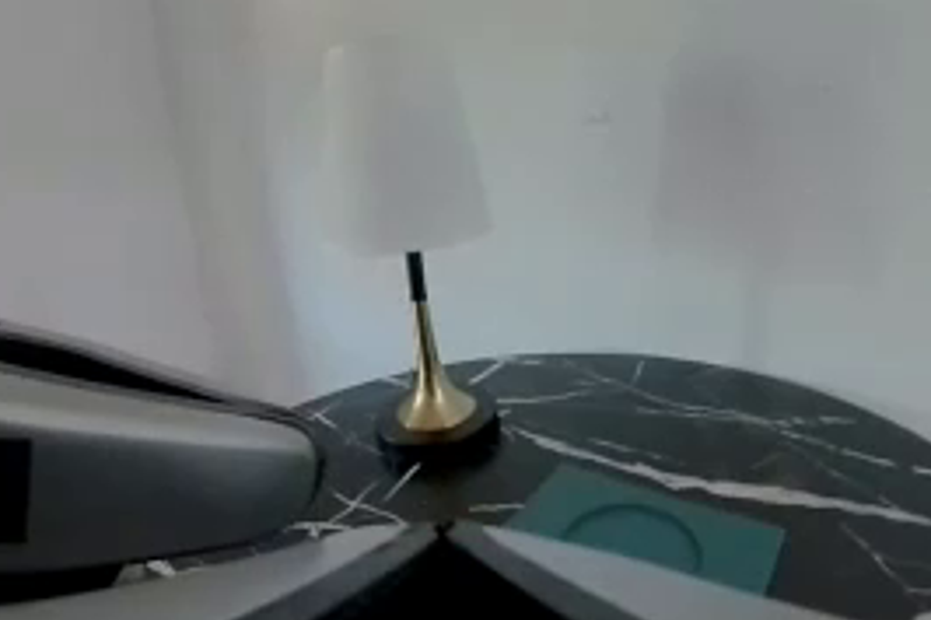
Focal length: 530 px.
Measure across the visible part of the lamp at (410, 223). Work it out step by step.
Physical size ≈ 37.6 cm
Edge pixels: (374, 41), (456, 453)
Size in the image = √((456 - 374)² + (453 - 41)²) = 420 px
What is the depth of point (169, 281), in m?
1.400
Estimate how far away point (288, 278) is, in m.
1.156
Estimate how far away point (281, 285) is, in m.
1.188
